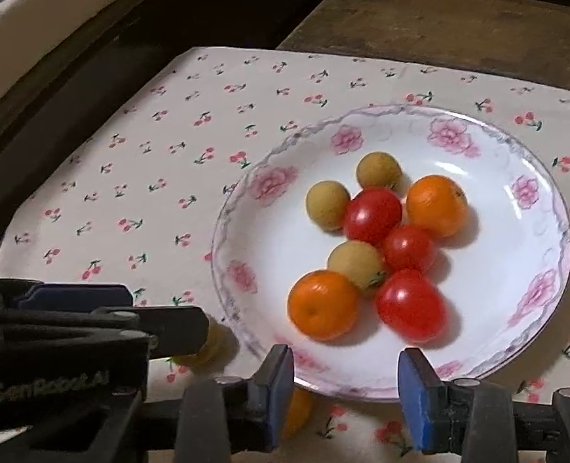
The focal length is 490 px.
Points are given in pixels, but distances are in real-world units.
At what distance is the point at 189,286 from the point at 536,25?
0.397 m

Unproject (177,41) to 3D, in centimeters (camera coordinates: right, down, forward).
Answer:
(-12.0, -20.4, 49.3)

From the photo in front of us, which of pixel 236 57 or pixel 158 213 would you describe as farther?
pixel 236 57

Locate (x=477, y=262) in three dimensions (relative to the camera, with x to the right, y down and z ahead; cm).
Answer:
(10.3, 1.6, 24.9)

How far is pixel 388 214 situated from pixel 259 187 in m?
0.081

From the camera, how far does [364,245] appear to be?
0.807 feet

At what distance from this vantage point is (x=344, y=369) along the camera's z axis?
0.221m

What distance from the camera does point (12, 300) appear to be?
176 mm

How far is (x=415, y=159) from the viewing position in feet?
0.979

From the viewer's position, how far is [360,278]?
0.783ft

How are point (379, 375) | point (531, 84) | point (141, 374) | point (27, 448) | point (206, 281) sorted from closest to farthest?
point (27, 448), point (141, 374), point (379, 375), point (206, 281), point (531, 84)

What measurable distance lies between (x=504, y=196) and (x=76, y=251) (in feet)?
0.958

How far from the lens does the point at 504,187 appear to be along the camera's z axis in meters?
0.262

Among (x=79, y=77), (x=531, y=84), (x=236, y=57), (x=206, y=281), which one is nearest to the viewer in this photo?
(x=206, y=281)

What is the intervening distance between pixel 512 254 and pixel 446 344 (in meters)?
0.064

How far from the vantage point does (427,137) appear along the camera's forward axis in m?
0.295

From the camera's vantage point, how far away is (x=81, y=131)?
422 millimetres

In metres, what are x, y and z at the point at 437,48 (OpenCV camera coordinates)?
(0.135, -0.167, 0.406)

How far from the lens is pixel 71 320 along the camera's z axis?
0.433 ft

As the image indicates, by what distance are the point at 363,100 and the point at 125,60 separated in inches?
9.50

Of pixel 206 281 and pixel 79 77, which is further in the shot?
pixel 79 77

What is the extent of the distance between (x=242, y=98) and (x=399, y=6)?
20.8 cm

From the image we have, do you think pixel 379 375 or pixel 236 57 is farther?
pixel 236 57
